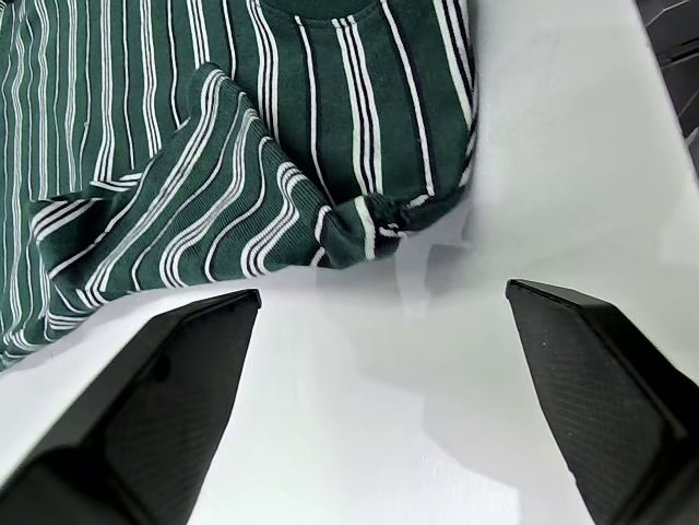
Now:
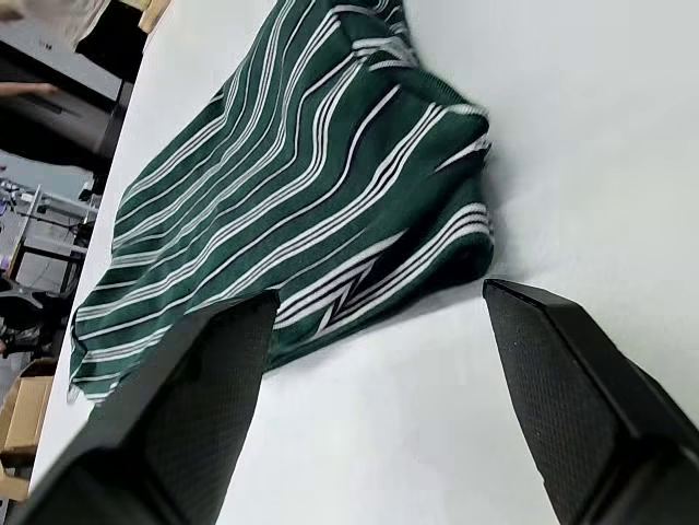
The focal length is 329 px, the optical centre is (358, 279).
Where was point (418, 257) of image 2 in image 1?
moved
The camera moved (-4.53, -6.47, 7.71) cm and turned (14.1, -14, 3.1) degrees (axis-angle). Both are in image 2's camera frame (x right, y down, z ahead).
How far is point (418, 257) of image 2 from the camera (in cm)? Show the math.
Same point in image 1: it moved, so can't triangulate
Depth ≈ 12.7 cm
